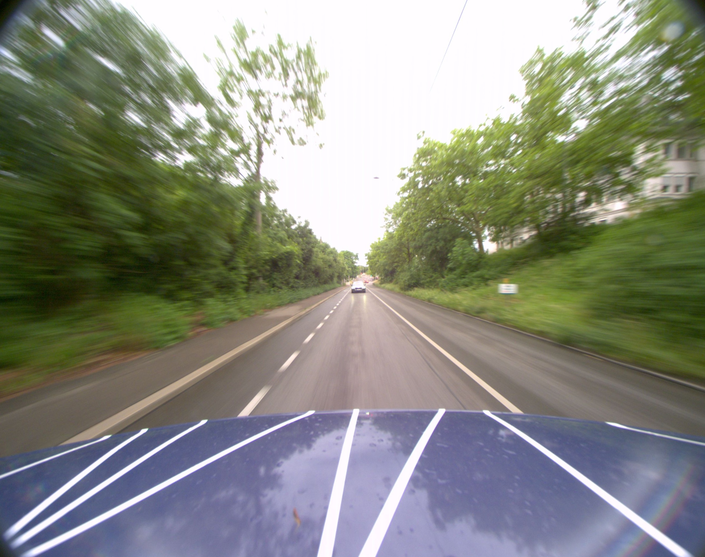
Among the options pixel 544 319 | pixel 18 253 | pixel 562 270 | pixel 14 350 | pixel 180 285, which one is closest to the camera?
pixel 14 350

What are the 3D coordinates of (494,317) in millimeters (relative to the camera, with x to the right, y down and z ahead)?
(5436, 1512, 9584)

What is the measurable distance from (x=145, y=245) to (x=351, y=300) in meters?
14.0

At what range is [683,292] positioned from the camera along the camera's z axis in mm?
4588

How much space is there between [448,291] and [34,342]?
694 inches

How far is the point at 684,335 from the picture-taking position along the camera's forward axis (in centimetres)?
434

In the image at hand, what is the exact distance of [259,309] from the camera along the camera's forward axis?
11.7m

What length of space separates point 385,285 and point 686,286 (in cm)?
4608

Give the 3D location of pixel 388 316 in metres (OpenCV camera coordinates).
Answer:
(1.64, 1.71, 11.41)

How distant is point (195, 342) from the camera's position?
659cm

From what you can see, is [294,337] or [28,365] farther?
[294,337]

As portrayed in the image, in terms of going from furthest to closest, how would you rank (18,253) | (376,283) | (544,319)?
(376,283) → (544,319) → (18,253)

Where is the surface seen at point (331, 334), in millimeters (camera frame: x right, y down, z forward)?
(-655, 1784, 8023)

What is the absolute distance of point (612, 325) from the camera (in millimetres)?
5689

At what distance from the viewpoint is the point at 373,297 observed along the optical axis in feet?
76.1

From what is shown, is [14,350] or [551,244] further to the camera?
[551,244]

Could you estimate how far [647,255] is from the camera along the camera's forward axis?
6291 millimetres

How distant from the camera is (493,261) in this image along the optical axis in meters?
20.9

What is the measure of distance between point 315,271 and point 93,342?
2435 centimetres

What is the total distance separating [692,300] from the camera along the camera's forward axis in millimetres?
4384

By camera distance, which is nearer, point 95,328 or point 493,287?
point 95,328

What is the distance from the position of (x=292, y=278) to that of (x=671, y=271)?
58.1 feet

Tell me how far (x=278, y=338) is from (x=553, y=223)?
14.9 m
